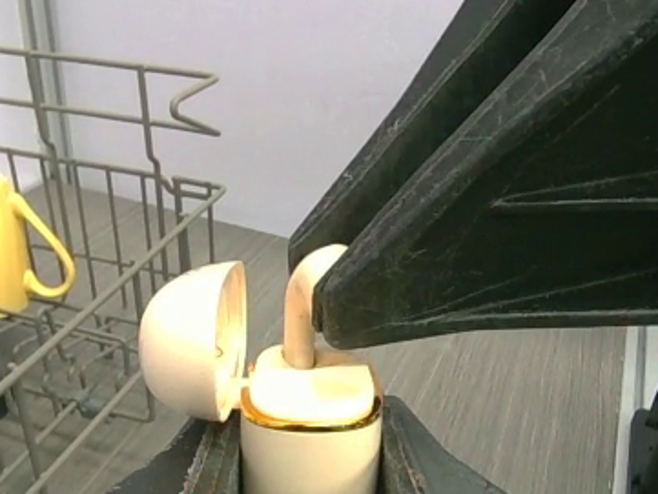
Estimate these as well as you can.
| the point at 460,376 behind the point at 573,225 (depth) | 18.7 inches |
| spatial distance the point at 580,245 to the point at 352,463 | 2.4 inches |
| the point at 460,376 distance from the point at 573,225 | 19.5 inches |
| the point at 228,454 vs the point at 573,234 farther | The point at 573,234 |
